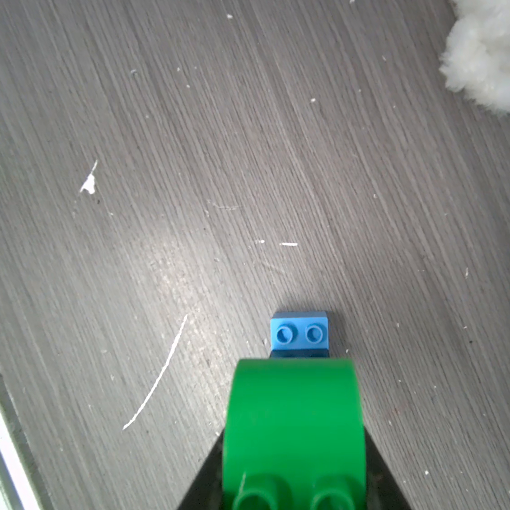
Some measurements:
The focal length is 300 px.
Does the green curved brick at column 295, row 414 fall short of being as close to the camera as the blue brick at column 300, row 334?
no

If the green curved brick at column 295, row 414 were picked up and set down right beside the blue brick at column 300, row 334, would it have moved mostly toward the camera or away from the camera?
away from the camera

